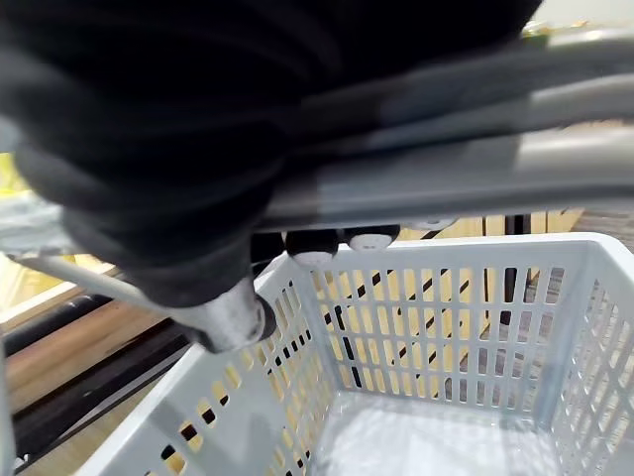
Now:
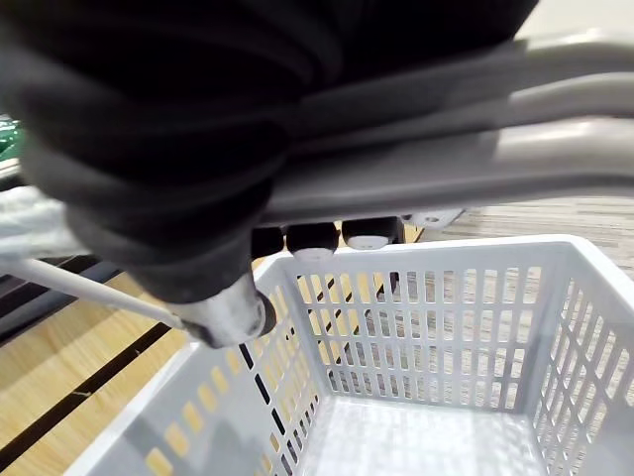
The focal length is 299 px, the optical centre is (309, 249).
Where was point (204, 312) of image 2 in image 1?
on the gripper
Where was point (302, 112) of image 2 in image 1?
on the gripper
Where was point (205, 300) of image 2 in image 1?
on the gripper
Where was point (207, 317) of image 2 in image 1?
on the gripper
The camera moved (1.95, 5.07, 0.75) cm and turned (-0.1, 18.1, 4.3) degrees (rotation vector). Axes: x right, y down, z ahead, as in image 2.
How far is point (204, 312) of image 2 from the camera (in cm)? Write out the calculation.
Same point in image 1: it moves with the camera, so can't triangulate
Depth by eye ≈ 7.7 cm
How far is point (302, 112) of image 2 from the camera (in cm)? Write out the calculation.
Same point in image 1: it moves with the camera, so can't triangulate
Depth by eye ≈ 6.3 cm
